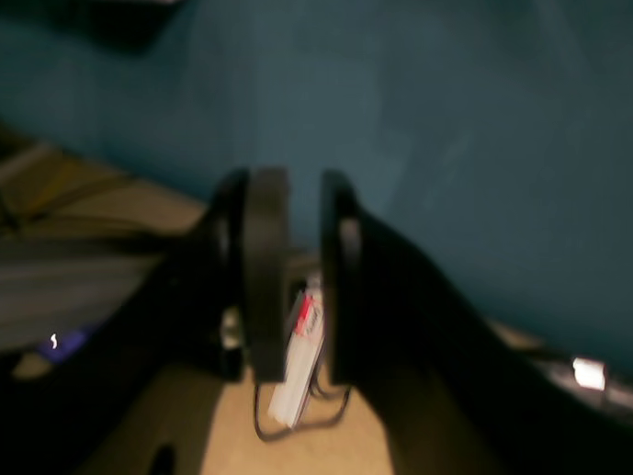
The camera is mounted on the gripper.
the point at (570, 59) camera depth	0.177m
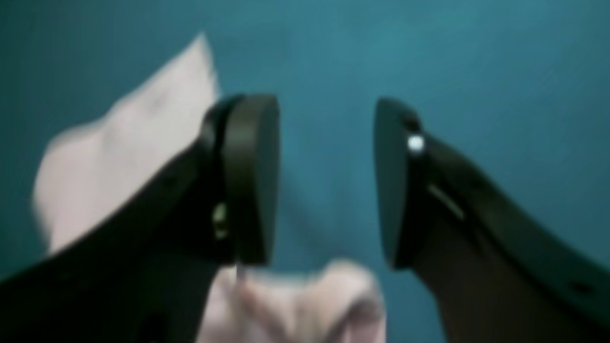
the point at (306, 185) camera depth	0.238m
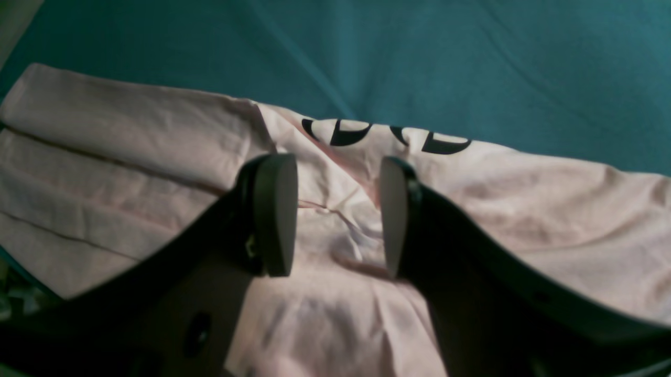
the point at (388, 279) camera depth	0.183m
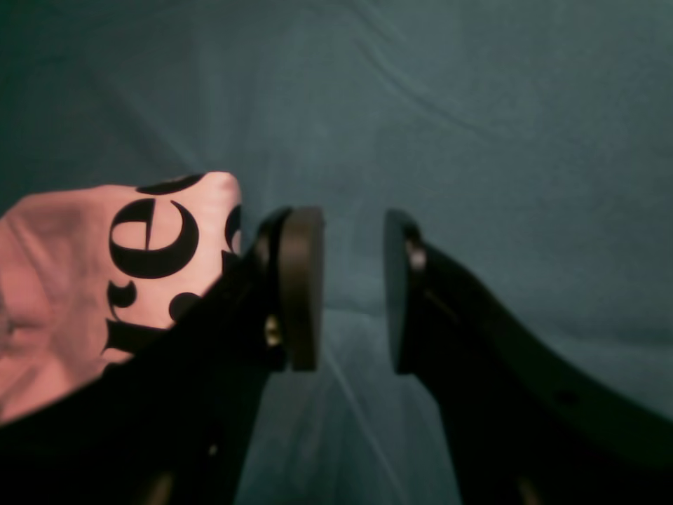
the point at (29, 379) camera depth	0.243m
